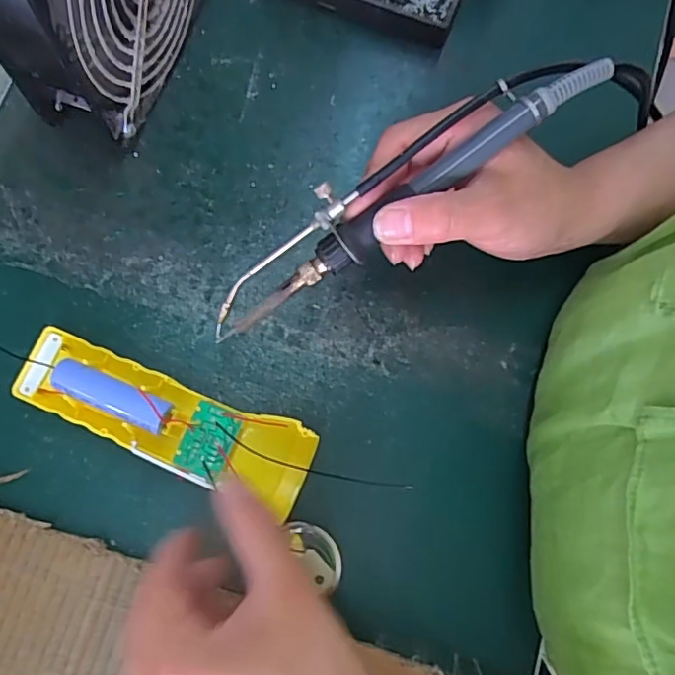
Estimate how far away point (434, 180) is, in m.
0.25
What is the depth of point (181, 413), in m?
0.29
